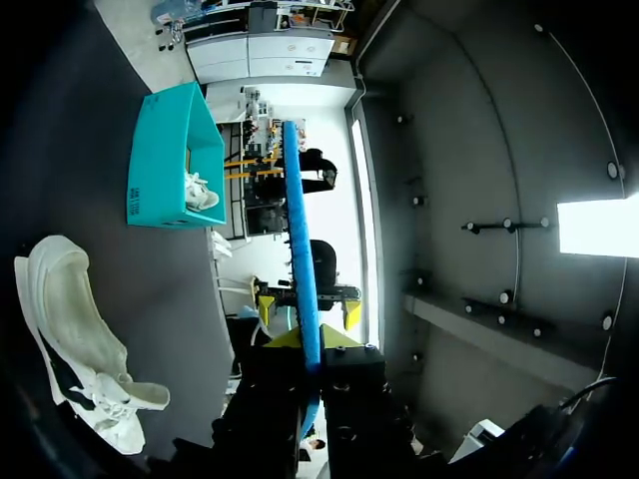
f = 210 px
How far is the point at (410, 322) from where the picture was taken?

327.4 cm

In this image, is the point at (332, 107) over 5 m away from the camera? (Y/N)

N

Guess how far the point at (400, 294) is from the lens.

323.8 cm

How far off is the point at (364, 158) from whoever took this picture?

293.8 cm

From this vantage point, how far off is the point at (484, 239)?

184.6 cm

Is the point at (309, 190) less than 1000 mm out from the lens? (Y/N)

N

